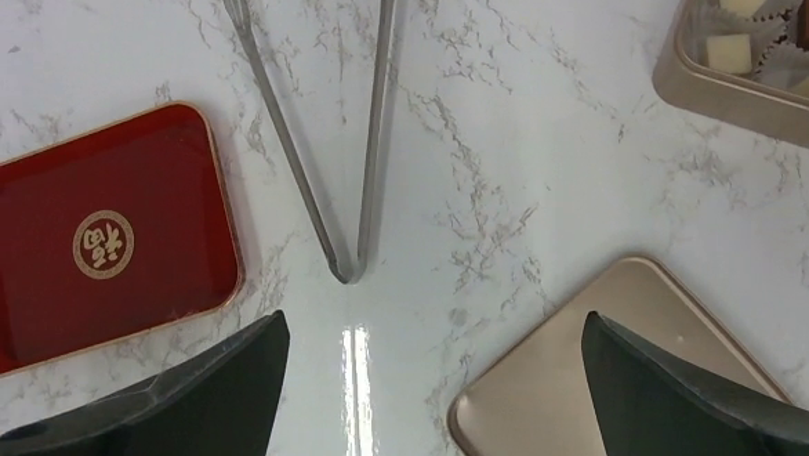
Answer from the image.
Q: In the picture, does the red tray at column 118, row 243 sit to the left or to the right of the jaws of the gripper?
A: left
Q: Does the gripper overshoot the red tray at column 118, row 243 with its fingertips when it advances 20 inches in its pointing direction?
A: yes
